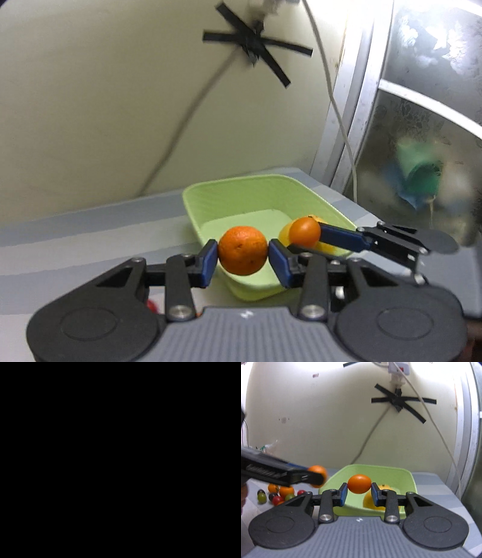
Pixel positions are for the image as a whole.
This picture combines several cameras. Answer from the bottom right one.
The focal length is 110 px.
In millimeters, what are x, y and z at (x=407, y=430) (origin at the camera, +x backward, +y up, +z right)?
(-352, 100, 164)

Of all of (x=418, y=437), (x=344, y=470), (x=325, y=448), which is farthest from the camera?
(x=325, y=448)

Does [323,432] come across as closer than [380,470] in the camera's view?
No

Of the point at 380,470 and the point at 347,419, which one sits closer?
the point at 380,470

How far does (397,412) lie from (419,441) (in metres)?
0.126

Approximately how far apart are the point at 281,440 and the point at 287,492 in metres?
0.388

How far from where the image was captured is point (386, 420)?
357 mm

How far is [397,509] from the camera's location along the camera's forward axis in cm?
6.5

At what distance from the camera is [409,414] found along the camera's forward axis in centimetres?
33.3

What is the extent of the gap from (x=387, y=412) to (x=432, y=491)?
287 mm

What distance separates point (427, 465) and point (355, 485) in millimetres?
356

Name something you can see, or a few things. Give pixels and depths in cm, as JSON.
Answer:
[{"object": "smooth orange tomato", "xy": [359, 484], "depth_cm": 13.9}, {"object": "green tub", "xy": [376, 471], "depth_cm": 30.5}, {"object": "yellow fruit", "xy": [369, 501], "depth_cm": 17.2}]

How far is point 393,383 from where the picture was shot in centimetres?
28.7

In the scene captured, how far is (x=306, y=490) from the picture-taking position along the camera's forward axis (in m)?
0.278

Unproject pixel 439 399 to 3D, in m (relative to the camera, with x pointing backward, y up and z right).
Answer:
(-0.285, 0.219, 0.293)

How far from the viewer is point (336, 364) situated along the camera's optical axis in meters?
0.314

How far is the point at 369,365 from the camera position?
0.980 feet

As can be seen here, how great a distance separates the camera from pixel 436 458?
0.357m
